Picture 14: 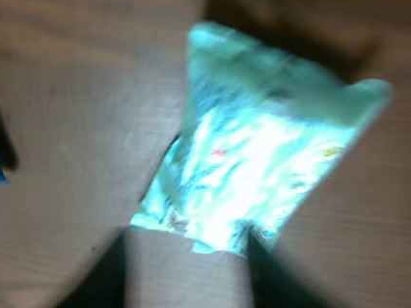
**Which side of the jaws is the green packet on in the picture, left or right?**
right

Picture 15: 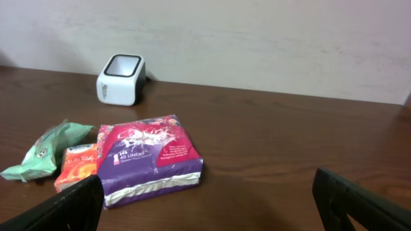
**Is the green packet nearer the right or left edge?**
left

